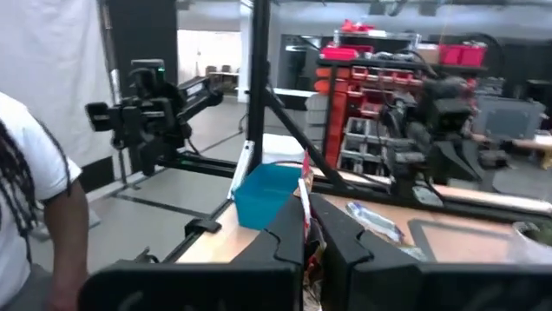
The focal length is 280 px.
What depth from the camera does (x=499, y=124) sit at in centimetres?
186.4

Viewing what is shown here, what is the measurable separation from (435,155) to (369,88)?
1.940m

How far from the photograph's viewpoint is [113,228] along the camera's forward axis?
187.0 centimetres

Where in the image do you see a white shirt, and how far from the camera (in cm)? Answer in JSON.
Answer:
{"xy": [37, 190], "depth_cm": 65.4}

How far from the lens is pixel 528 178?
2913mm

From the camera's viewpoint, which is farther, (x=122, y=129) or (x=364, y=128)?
(x=364, y=128)

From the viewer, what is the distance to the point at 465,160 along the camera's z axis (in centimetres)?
40.4

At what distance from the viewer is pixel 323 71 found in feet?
8.469

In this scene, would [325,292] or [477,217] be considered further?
[477,217]

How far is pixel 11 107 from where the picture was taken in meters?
0.603

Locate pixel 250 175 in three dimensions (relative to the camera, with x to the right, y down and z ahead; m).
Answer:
(-0.052, 0.042, 0.577)

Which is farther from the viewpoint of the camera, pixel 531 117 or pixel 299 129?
pixel 531 117

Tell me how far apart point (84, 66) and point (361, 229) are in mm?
2535

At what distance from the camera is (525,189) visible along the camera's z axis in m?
2.612

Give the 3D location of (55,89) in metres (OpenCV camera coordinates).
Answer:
(-1.456, -0.437, 1.855)

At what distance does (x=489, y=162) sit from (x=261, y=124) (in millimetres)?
445

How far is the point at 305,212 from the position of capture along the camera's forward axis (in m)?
0.088

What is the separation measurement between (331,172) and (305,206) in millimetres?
579
